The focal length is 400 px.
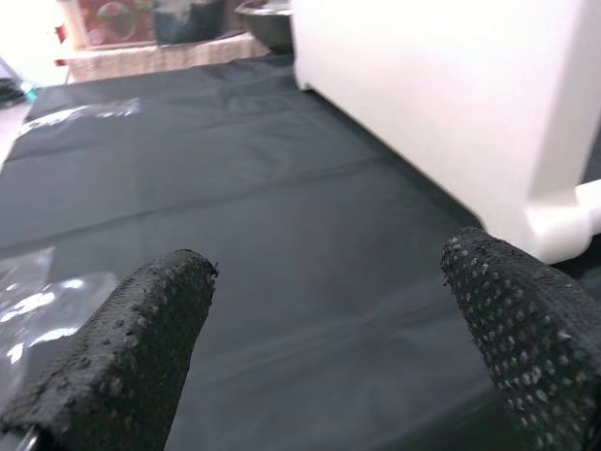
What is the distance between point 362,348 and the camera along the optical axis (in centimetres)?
22.4

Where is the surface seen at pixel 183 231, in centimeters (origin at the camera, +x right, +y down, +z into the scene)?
(-9.6, 0.5, 32.7)

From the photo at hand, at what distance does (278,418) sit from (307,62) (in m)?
0.52

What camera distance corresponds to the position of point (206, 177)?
0.41 meters

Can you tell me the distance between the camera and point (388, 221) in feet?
1.07

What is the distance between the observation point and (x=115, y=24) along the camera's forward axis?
1.03m

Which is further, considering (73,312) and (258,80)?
(258,80)

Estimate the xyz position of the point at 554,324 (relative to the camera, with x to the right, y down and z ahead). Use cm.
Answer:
(4.2, 1.6, 6.5)

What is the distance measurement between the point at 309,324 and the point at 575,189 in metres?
0.18

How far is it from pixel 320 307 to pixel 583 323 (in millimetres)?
194

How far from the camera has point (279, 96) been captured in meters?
0.62

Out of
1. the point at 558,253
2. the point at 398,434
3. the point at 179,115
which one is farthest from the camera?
the point at 179,115

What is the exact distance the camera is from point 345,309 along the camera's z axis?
249 millimetres

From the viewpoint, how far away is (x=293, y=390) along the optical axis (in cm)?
20.4

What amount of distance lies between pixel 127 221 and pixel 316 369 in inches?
8.57

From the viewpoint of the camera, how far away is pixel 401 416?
0.19 meters

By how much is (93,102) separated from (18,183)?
0.918 ft

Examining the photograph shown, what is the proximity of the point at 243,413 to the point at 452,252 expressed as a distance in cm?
14.3

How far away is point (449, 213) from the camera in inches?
12.99

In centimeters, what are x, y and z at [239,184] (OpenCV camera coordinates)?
(-5.9, -4.0, 39.1)

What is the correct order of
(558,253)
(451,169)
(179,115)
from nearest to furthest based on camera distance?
(558,253) → (451,169) → (179,115)

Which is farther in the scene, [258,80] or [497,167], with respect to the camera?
[258,80]
